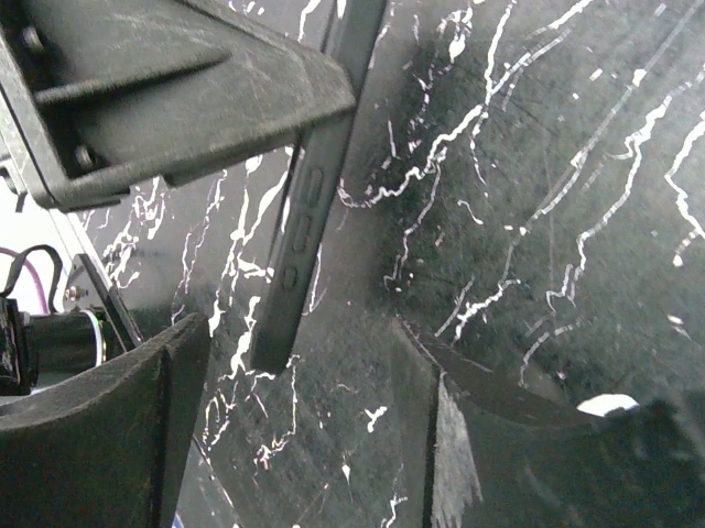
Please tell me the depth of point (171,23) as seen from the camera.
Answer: 12.0 cm
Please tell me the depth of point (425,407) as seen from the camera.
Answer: 8.7 cm
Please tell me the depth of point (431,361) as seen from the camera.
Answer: 10.2 cm
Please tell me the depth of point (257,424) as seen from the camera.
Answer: 27.6 cm
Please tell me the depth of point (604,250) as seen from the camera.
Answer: 16.1 cm
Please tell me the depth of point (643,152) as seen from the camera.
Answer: 15.4 cm
